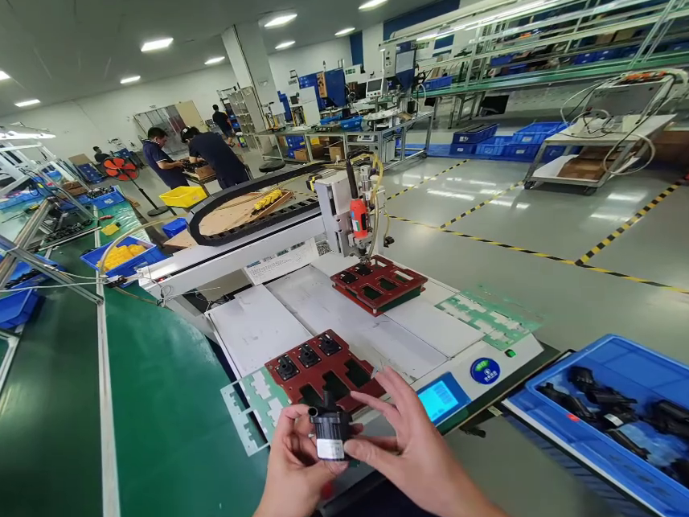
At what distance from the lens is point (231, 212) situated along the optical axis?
2087 millimetres

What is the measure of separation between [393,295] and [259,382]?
49.0 cm

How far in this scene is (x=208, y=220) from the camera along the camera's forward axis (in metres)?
2.049

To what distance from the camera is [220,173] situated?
274.7 cm

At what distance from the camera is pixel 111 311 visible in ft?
3.649

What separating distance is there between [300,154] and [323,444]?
18.119ft

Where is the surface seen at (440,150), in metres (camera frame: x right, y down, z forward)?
(1.414, -2.257, 4.619)

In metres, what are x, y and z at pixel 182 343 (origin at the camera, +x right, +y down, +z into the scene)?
(-0.654, 0.459, 0.889)

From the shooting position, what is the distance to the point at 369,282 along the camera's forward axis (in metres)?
0.801

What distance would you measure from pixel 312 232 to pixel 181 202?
2.400m

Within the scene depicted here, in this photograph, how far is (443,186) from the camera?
8.225 metres

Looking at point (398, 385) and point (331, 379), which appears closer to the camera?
point (398, 385)

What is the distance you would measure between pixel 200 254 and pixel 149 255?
104.1 cm

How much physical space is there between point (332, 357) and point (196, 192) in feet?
9.275

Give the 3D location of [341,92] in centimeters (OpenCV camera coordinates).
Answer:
(-10.1, -307.8, 379.5)

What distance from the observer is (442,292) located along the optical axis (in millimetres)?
903

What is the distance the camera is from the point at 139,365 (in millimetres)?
808

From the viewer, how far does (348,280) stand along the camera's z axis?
81.0 centimetres

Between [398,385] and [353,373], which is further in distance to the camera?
[353,373]

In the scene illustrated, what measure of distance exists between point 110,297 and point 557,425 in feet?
6.624
